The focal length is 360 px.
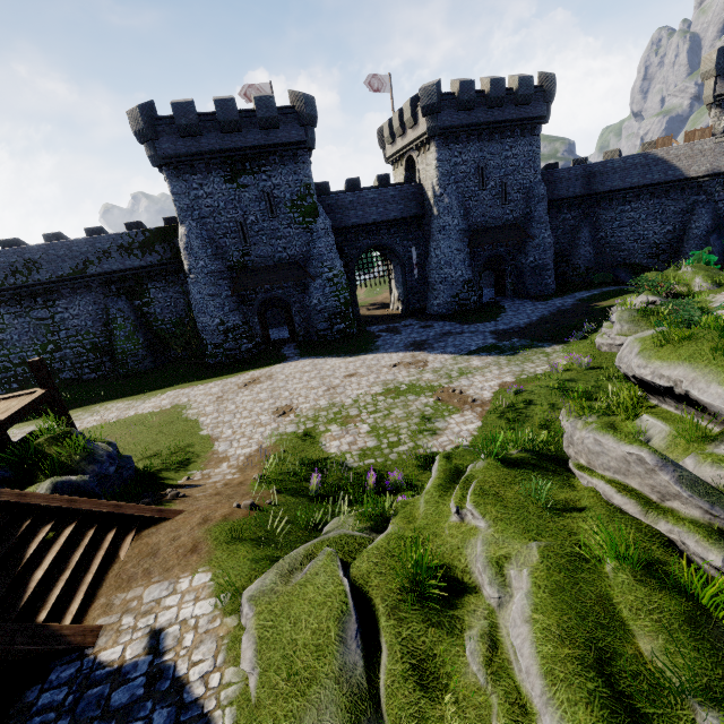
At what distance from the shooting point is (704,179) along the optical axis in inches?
1124

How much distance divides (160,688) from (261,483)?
20.6 feet

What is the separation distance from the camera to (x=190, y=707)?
4.66m

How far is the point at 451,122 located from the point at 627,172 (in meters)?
16.7

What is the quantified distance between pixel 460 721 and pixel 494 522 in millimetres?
2478

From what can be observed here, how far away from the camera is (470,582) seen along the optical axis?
5.33 meters

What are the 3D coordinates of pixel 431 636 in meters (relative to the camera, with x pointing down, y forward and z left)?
(3.61, 4.77, -0.92)

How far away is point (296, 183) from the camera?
86.8 feet

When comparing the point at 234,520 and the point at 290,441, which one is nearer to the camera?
the point at 234,520

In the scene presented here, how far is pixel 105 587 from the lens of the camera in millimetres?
6691

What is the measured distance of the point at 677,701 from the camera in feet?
11.0

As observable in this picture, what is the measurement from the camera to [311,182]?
2677cm

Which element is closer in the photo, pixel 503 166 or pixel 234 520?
pixel 234 520

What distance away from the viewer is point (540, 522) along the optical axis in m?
5.69

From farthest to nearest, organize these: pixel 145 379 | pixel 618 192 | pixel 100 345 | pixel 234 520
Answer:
1. pixel 618 192
2. pixel 100 345
3. pixel 145 379
4. pixel 234 520

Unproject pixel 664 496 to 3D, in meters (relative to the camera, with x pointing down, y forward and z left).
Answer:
(2.12, 5.72, -4.78)

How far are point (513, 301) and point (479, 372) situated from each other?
17292 millimetres

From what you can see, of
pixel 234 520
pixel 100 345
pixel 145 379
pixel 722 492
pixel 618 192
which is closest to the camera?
pixel 722 492

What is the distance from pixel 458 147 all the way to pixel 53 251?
31252 mm

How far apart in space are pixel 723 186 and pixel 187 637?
42.2 metres

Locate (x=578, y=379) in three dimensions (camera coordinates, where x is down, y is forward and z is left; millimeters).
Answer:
(708, 14609, -8743)

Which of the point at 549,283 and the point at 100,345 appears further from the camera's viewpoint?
the point at 549,283

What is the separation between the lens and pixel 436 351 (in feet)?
71.6
